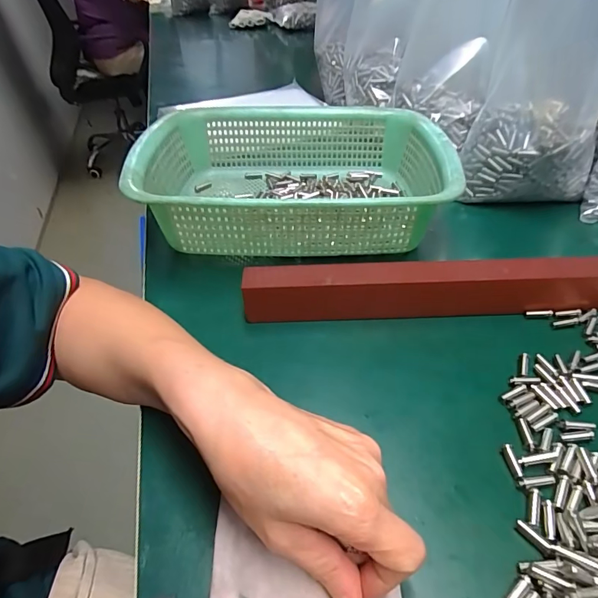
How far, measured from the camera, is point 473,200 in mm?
476

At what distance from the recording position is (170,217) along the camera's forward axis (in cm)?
36.4

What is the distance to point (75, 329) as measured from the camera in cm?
28.4

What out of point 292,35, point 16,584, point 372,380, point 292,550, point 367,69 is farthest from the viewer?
point 292,35

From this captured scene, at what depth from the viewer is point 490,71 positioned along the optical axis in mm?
493

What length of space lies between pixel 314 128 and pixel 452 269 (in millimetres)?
276

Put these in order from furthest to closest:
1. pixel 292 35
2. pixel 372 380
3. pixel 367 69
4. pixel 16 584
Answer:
pixel 292 35, pixel 367 69, pixel 16 584, pixel 372 380

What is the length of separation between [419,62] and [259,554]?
0.60 m

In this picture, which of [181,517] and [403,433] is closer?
[181,517]

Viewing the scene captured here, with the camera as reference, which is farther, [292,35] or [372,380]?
[292,35]

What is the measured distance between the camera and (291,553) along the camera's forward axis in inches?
7.25

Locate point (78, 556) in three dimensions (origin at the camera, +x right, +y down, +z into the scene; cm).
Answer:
(-20.3, 24.0, 39.4)

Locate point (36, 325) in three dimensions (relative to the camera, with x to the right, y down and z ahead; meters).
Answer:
(-0.164, 0.017, 0.274)

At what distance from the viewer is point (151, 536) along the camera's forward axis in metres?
0.22

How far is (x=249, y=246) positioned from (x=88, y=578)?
32.6 cm

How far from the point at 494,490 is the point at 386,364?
0.355ft

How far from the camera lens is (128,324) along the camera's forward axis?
27.9cm

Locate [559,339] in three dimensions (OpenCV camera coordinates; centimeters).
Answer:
(19.9, 3.1, 31.2)

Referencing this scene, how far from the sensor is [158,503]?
23.9 cm

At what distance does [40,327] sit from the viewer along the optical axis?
0.910 ft

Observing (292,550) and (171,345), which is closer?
(292,550)

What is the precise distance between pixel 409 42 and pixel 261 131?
24.6 cm

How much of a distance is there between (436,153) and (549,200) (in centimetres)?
15.3
